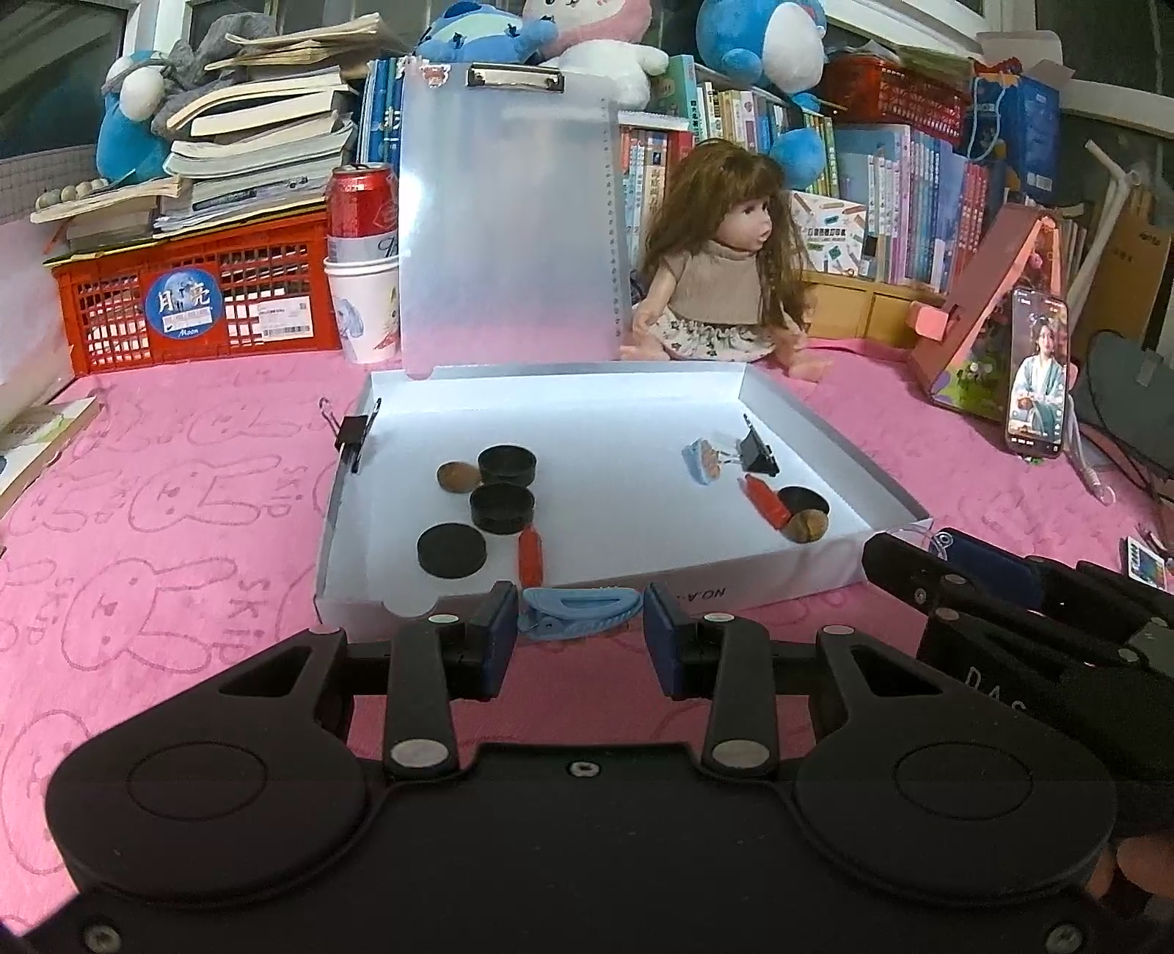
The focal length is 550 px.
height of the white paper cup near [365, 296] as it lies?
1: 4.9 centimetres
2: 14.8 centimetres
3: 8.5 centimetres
3
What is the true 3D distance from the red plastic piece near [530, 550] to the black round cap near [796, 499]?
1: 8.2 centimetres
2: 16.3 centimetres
2
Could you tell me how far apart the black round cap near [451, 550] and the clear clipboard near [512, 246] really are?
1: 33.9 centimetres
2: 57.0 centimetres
1
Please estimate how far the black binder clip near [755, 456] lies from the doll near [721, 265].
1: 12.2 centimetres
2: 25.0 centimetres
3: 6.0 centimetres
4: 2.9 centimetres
2
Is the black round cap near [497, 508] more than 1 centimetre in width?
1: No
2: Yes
2
